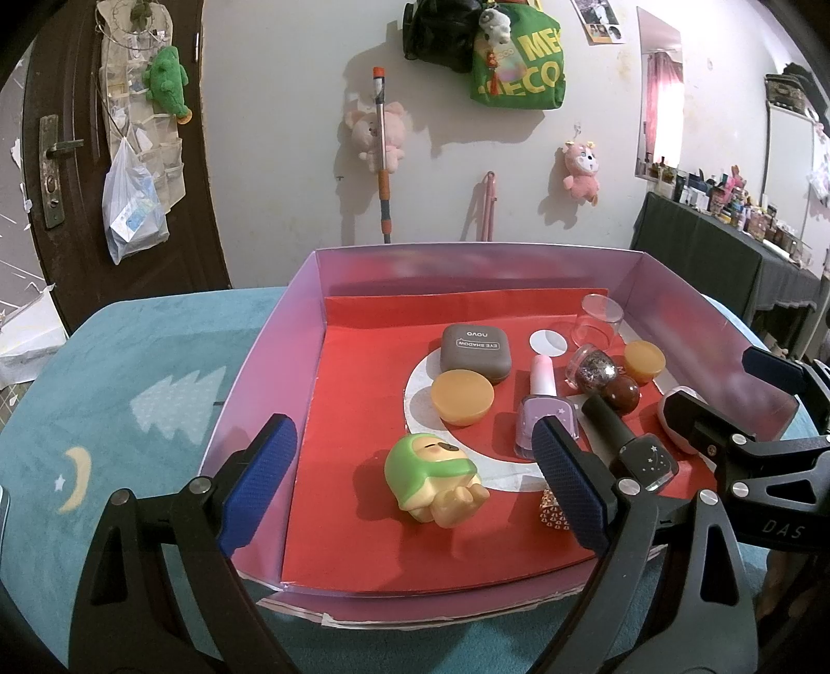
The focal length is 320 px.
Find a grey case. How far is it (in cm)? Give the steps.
Location: (480, 349)
Edges: (441, 349), (510, 356)
Size in the image = sqrt((510 - 441)**2 + (356 - 349)**2) = 69 px
Actual size ~ 4.8 cm
Depth = focal length * actual size / size in the image = 320 * 4.8 / 69 = 22.3 cm
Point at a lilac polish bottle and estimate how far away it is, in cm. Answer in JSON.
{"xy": [543, 403], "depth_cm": 17.0}
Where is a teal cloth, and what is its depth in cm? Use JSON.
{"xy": [156, 394], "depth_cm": 19.5}
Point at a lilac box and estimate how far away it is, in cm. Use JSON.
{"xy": [667, 312], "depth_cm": 22.7}
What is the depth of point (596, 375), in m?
0.185
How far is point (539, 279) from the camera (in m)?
0.262
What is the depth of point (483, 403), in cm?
17.8
